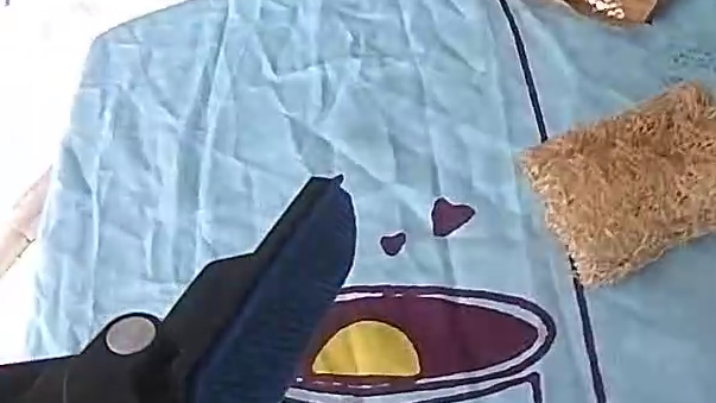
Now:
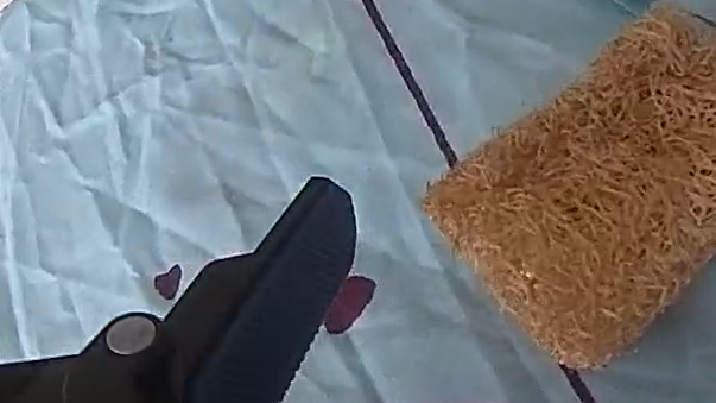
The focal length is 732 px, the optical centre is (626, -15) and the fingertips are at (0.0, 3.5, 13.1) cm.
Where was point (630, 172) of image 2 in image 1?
[646, 162]
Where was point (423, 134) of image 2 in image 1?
[533, 134]
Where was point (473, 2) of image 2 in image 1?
[588, 64]
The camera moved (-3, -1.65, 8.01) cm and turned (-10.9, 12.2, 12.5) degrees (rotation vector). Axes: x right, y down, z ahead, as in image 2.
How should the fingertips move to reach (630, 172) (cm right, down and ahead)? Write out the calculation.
Match in image 1: (646, 162)
Lens distortion: small
Corrected for the turn = (646, 162) rotated by (10.9, -12.2, -12.5) degrees = (513, 30)
Parallax in y = 30 - 172 = -142 px
Pixels from centre = 30 - (-15) = 45 px
Depth = (focal length * move down - pixels from centre * move ahead) / parallax = (732 * (-1.65) - 45 * 8.01) / (-142) = (-1207.8 - 360.45) / (-142) = -1568.25 / (-142) = 11.0 cm
Right of the camera = (x - centre x) * depth / focal length = (630 - 626) * 11.0 / 732 = 0.1 cm
Down from the camera = (y - centre y) * depth / focal length = (172 - (-15)) * 11.0 / 732 = 2.8 cm
From the fingertips = (right, down, depth) - fingertips = (0.1, 2.8, 11.0) - (0.0, 3.5, 13.1) = (0.1, -0.7, -2.1) cm
Between the fingers? maybe
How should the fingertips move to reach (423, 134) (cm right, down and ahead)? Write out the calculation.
Match in image 1: (533, 134)
Lens distortion: small
Corrected for the turn = (533, 134) rotated by (10.9, -12.2, -12.5) degrees = (394, 31)
Parallax in y = 31 - 134 = -103 px
Pixels from centre = 31 - (-15) = 46 px
Depth = (focal length * move down - pixels from centre * move ahead) / parallax = (732 * (-1.65) - 46 * 8.01) / (-103) = (-1207.8 - 368.46) / (-103) = -1576.26 / (-103) = 15.3 cm
Right of the camera ≈ -4.4 cm
Down from the camera ≈ 3.3 cm
From the fingertips = (right, down, depth) - fingertips = (-4.4, 3.3, 15.3) - (0.0, 3.5, 13.1) = (-4.4, -0.2, 2.2) cm
Between the fingers? no
